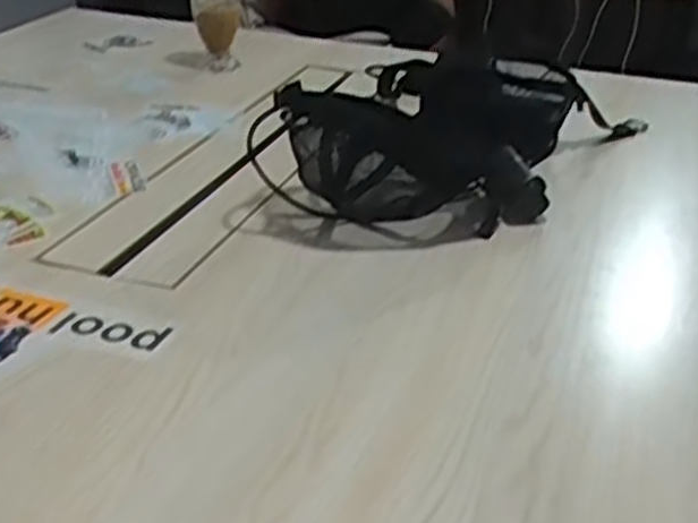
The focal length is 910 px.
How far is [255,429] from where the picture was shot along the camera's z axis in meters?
0.650

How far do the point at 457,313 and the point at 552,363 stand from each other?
0.329 feet

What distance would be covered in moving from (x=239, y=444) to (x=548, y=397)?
0.787 feet

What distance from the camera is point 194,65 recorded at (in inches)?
59.14

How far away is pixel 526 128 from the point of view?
1.207 m

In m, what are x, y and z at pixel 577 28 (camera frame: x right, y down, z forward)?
(0.599, -0.611, 2.351)

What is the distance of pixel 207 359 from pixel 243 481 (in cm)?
15.8

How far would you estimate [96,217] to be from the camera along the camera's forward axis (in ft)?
3.185

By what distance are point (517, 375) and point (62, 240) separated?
0.475 m

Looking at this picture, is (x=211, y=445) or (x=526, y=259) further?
(x=526, y=259)

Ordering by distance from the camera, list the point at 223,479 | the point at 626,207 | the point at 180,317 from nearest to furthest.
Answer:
1. the point at 223,479
2. the point at 180,317
3. the point at 626,207

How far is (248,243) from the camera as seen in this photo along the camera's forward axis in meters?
0.922

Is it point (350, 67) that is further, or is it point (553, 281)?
point (350, 67)

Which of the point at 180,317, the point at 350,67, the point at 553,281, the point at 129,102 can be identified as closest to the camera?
the point at 180,317

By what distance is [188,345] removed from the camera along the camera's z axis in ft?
2.462

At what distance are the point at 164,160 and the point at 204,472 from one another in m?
0.593

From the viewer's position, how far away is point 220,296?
824 millimetres

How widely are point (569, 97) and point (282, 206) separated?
0.442 m

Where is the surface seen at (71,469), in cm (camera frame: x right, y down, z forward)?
(-18.5, 13.9, 61.5)

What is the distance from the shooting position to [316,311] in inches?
31.51

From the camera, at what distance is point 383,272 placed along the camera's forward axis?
2.876 ft

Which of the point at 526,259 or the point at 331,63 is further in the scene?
the point at 331,63

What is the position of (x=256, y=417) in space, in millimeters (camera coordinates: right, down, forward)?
(-67, 113, 663)
